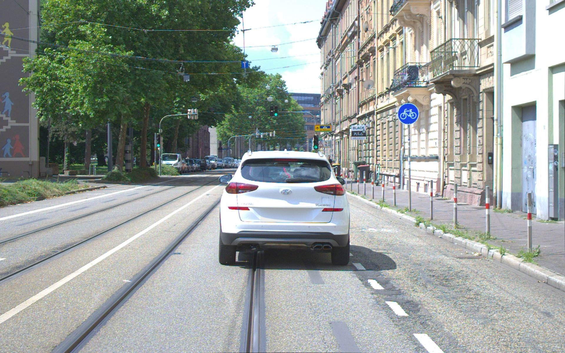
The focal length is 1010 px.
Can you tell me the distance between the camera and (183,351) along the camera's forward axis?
25.9 ft

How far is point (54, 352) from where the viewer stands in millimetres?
7928

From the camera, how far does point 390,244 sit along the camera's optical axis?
60.0 ft

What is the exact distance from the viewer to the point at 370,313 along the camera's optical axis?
1012cm

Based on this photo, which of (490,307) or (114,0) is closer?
(490,307)

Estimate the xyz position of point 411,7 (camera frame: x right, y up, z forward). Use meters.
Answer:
(5.28, 6.63, 40.68)

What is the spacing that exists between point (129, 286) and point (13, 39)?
5264cm

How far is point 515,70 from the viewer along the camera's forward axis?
27201 millimetres

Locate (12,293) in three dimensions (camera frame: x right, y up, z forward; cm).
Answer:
(-293, -131, 1103)

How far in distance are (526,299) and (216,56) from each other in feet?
168

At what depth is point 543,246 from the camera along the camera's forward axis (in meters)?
16.8

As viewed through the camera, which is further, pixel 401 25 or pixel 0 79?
pixel 0 79

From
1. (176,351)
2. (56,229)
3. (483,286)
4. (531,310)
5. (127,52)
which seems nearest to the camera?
(176,351)

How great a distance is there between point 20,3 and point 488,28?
38789 millimetres

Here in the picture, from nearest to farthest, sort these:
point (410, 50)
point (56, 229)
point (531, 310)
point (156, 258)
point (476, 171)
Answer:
point (531, 310)
point (156, 258)
point (56, 229)
point (476, 171)
point (410, 50)

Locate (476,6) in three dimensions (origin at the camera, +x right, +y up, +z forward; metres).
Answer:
(6.25, 5.26, 32.09)

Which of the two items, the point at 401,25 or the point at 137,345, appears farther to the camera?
the point at 401,25

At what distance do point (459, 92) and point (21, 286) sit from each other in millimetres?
24064

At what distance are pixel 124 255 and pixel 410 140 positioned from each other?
3439cm

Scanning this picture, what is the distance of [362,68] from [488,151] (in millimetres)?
42916

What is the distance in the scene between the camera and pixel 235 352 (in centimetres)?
796

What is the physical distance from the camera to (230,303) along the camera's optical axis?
35.1ft

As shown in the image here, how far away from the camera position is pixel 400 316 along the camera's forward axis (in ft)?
32.7
